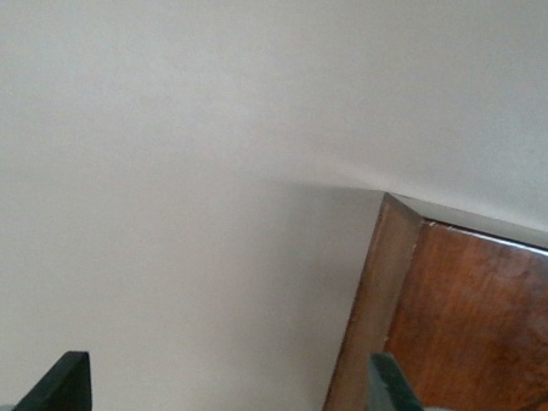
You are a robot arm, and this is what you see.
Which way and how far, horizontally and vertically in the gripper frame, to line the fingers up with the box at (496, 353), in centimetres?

21.9cm right and 9.4cm down.

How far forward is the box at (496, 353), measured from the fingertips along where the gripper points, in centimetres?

23.9cm.

